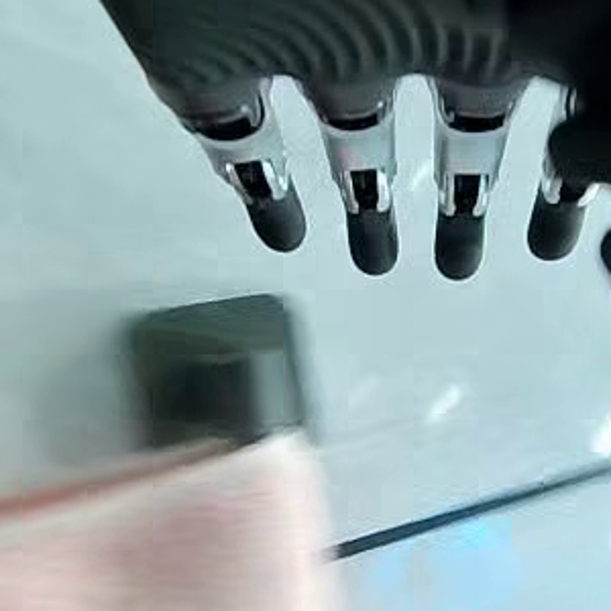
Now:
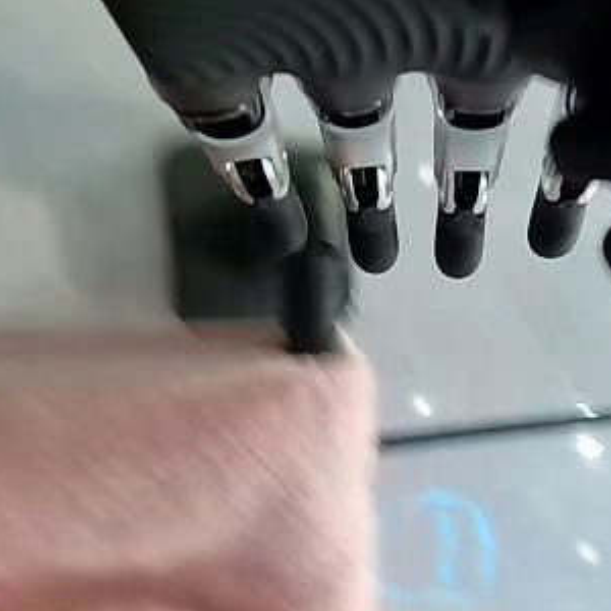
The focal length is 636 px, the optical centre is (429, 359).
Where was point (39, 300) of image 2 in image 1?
[27, 480]
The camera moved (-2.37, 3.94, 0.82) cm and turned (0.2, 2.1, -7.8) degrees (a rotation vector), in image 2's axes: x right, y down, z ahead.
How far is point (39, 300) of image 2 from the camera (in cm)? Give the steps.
In image 1: (27, 480)
Lens distortion: small
With the camera's turn undone = (27, 480) rotated by (-0.2, -2.1, 7.8) degrees = (-20, 427)
Shift in y = 427 − 300 = 127 px
Pixels from centre = 427 − 359 = 68 px
Depth = (focal length × move down − pixels from centre × move ahead) ÷ shift = (636 × 3.94 − 68 × 0.82) ÷ 127 = (2505.84 − 55.76) ÷ 127 = 2450.08 ÷ 127 = 19.3 cm
